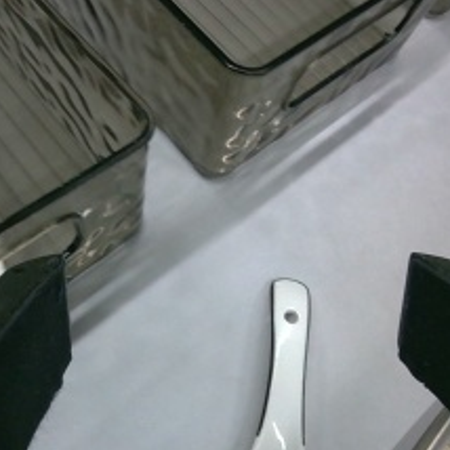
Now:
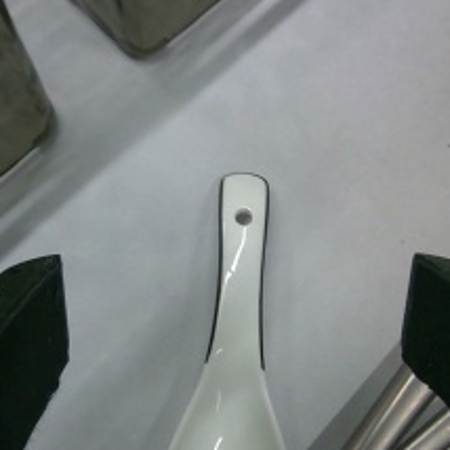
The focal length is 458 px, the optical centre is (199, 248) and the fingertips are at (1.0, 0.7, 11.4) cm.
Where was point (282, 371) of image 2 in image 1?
[315, 448]
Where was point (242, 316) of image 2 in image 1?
[289, 397]
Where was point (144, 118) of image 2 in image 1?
[210, 227]
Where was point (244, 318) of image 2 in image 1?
[290, 398]
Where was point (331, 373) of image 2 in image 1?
out of view
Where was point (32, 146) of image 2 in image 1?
[122, 241]
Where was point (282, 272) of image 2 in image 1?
[318, 364]
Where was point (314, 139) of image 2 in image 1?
[344, 256]
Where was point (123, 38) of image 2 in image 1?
[199, 163]
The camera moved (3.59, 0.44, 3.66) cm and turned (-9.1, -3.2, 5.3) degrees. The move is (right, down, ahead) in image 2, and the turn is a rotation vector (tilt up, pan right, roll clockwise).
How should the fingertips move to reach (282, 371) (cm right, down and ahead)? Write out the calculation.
Same point in image 1: (315, 448)
Lens distortion: small
With the camera's turn undone = (315, 448) rotated by (9.1, 3.2, -5.3) degrees = (350, 357)
Shift in x = 350 - 282 = 68 px
Pixels from centre = 350 - 199 = 151 px
Depth = (focal length × move right - pixels from centre × move ahead) / shift = (458 × 3.59 - 151 × 3.66) / 68 = (1644.22 - 552.66) / 68 = 1091.56 / 68 = 16.1 cm
Right of the camera = (x - centre x) × depth / focal length = (282 - 199) × 16.1 / 458 = 2.9 cm
Down from the camera = (y - centre y) × depth / focal length = (371 - 248) × 16.1 / 458 = 4.3 cm
From the fingertips = (right, down, depth) - fingertips = (2.9, 4.3, 16.1) - (1.0, 0.7, 11.4) = (1.9, 3.6, 4.7) cm
If I closed now, would that point be between the fingertips? no
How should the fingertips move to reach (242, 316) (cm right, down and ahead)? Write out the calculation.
Same point in image 1: (289, 397)
Lens distortion: small
With the camera's turn undone = (289, 397) rotated by (9.1, 3.2, -5.3) degrees = (322, 312)
Shift in x = 322 - 242 = 80 px
Pixels from centre = 322 - 199 = 123 px
Depth = (focal length × move right - pixels from centre × move ahead) / shift = (458 × 3.59 - 123 × 3.66) / 80 = (1644.22 - 450.18) / 80 = 1194.04 / 80 = 14.9 cm
Right of the camera = (x - centre x) × depth / focal length = (242 - 199) × 14.9 / 458 = 1.4 cm
Down from the camera = (y - centre y) × depth / focal length = (316 - 248) × 14.9 / 458 = 2.2 cm
From the fingertips = (right, down, depth) - fingertips = (1.4, 2.2, 14.9) - (1.0, 0.7, 11.4) = (0.4, 1.5, 3.5) cm
If I closed now, would that point be between the fingertips? no
